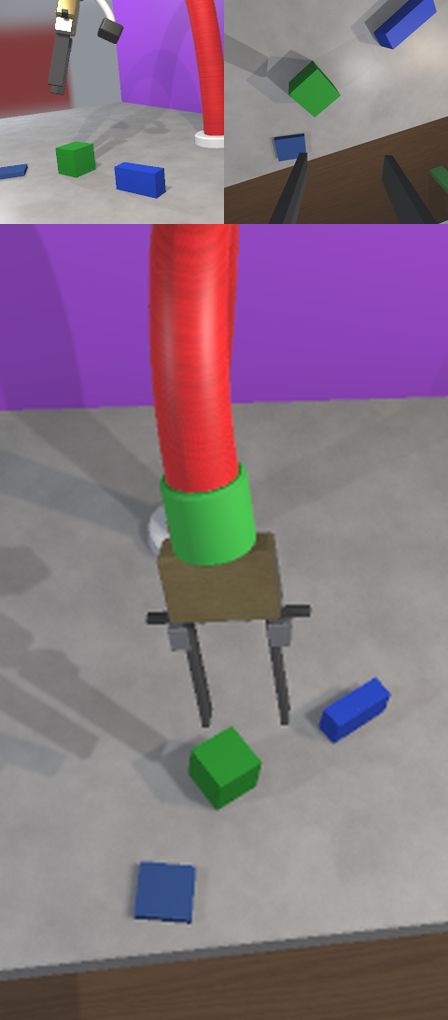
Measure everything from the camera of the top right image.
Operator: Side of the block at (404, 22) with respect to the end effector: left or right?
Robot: right
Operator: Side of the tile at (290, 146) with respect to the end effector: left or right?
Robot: left
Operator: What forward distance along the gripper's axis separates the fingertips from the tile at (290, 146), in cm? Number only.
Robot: 14.1
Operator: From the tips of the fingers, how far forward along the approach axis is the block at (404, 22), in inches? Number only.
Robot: 4.2
